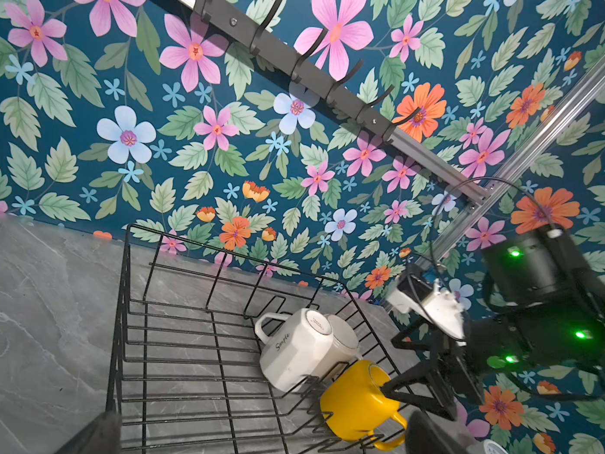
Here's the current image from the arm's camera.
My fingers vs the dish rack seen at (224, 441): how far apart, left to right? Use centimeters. left by 4.8
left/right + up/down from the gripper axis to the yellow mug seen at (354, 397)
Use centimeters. right by 13.5, down by 26.3
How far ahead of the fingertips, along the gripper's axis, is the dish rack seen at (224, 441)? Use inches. 7.0
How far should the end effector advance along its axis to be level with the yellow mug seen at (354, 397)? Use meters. 0.231
